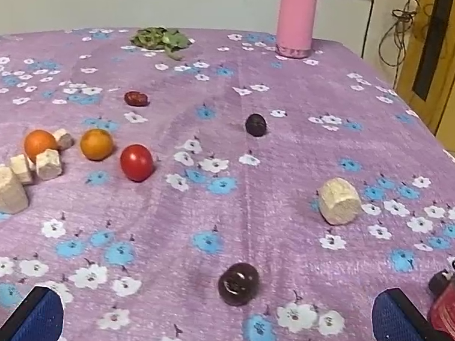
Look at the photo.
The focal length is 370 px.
- If you reflected this image in a mirror held along its bottom edge, would the reflection show the beige chunk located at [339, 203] to the left or right of the shiny red tomato-like fruit located at [136, 157]?
= right
- Would lifting the beige chunk straight up in the picture leave it on the left side of the image?
= no
